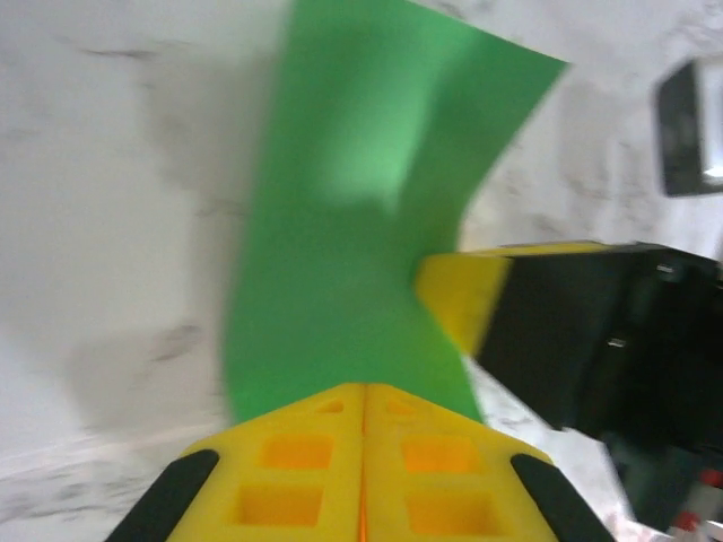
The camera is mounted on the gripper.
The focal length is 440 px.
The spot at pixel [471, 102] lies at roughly seventeen centimetres from the camera.
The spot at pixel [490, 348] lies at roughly fourteen centimetres from the camera.
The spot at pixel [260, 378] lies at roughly fourteen centimetres from the camera.
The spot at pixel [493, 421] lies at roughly twenty-two centimetres from the camera.
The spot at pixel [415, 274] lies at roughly seventeen centimetres from the camera.
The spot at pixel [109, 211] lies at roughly ten centimetres from the camera.
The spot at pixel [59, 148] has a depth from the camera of nine centimetres.
